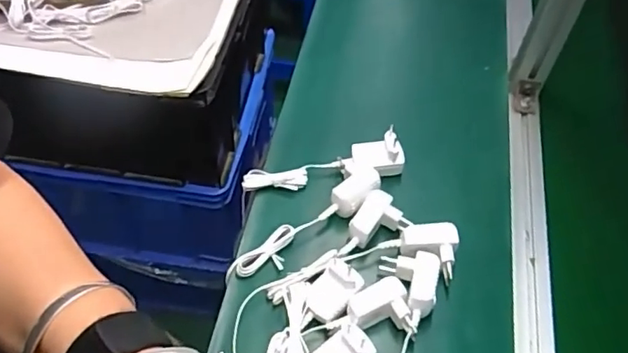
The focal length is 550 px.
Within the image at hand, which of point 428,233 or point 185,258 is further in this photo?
point 185,258

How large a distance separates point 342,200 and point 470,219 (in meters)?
0.31

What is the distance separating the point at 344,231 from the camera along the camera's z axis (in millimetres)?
636

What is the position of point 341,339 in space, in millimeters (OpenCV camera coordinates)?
(26, 156, 527)

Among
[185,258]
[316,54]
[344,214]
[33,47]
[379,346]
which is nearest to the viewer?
[379,346]

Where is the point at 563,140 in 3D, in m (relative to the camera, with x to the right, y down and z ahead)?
(0.425, -0.062, 0.923)

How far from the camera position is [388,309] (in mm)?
555

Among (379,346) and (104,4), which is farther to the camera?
(104,4)

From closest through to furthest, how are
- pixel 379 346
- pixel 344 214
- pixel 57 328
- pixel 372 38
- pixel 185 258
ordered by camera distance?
pixel 57 328 < pixel 379 346 < pixel 344 214 < pixel 372 38 < pixel 185 258

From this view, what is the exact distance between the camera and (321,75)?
2.871 feet

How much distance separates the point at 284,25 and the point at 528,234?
157.0 cm

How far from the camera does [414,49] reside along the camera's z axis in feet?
3.38

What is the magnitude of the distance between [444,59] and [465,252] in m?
0.41

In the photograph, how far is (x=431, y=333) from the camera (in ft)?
1.92

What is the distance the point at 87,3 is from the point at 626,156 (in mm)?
877

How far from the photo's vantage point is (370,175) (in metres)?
0.63

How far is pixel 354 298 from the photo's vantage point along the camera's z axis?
54.7cm

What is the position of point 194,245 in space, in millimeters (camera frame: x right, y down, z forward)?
(-244, 140, 1131)

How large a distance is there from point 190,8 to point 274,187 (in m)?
0.32

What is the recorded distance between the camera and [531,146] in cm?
72.3

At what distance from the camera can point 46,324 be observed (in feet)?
0.89

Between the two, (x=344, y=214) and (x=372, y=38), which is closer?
(x=344, y=214)

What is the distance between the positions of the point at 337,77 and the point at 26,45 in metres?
0.45
